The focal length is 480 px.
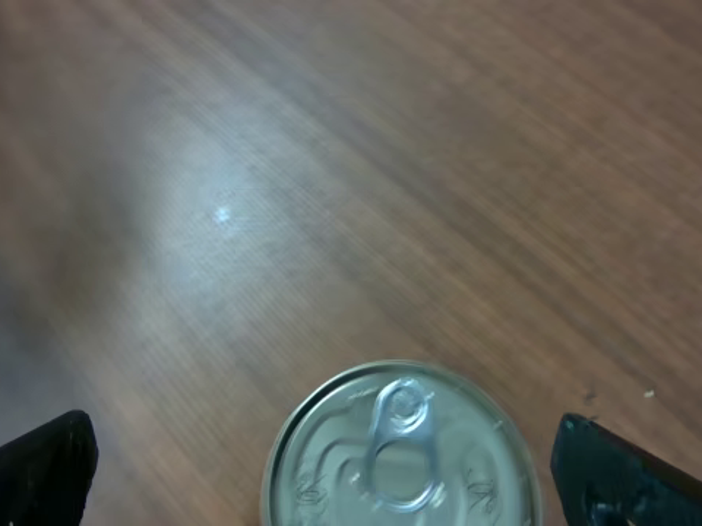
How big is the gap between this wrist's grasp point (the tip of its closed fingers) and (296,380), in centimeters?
8.2

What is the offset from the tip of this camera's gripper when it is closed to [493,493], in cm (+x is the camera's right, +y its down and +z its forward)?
(4.5, 2.9, 3.8)

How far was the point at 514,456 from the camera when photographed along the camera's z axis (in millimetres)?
138

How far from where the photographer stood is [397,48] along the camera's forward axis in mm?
220

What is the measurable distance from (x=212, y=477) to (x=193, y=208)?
10.4cm

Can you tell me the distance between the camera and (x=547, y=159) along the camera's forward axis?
204mm

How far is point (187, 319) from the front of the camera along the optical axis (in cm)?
18.0

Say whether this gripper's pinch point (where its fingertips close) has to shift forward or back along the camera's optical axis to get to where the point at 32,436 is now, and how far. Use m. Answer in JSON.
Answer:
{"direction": "back", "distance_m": 0.019}

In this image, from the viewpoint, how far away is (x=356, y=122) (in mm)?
208

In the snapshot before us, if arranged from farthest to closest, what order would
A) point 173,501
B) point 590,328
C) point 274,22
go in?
point 274,22
point 590,328
point 173,501

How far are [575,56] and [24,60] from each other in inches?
10.18

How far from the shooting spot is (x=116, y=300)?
0.597ft

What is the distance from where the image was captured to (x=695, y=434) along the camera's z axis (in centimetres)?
17.2

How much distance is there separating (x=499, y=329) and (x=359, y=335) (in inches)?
2.08

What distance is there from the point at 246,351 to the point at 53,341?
0.076 meters

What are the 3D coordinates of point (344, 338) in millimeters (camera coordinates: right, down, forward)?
(-3, 28, 180)

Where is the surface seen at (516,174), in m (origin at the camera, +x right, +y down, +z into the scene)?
(0.069, -0.037, 0.202)

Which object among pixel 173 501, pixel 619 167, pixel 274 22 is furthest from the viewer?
pixel 274 22

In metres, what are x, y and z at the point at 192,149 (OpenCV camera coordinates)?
(-0.069, -0.049, 0.203)

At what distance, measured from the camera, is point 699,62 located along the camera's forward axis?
220 millimetres

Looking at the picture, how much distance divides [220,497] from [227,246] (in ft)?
0.304

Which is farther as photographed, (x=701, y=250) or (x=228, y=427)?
(x=701, y=250)

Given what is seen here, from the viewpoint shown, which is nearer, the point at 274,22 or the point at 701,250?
the point at 701,250

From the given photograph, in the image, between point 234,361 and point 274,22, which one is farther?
point 274,22

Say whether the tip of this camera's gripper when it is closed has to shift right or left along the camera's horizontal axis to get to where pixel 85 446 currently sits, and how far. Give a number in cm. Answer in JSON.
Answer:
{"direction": "left", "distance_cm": 4.6}

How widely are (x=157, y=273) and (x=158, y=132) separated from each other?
0.066 meters

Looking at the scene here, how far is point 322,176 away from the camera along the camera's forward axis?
200mm
